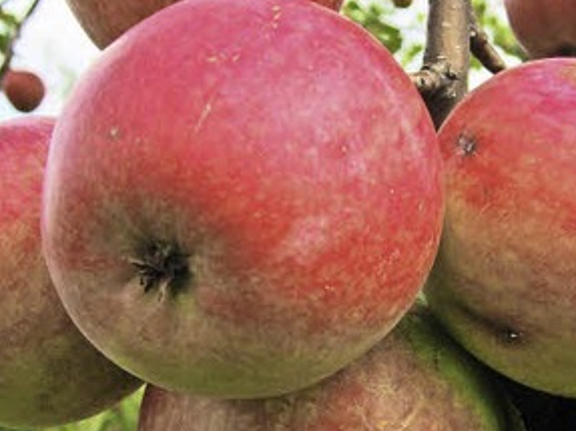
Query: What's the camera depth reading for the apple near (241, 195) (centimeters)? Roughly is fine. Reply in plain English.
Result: Measured from the camera, the apple near (241, 195) is 36 centimeters away.
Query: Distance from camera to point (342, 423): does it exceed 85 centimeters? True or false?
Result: False.
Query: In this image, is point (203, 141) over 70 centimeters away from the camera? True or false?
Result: False.
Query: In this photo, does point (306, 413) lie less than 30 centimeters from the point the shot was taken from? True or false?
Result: False.
